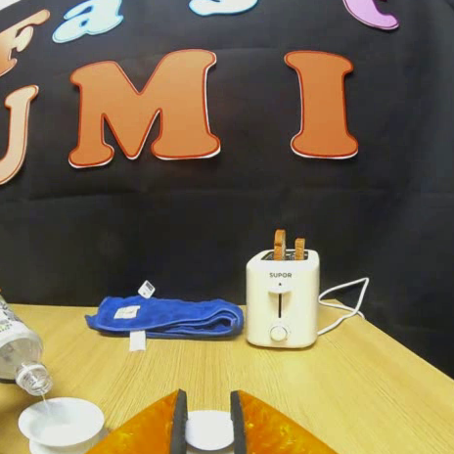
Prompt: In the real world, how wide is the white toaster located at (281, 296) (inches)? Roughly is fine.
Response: 4 inches

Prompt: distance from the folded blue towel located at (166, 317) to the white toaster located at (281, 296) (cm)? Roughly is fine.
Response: 24 centimetres

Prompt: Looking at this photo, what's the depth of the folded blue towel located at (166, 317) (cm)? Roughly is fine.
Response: 60 centimetres

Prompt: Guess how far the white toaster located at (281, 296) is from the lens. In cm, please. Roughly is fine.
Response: 46 centimetres

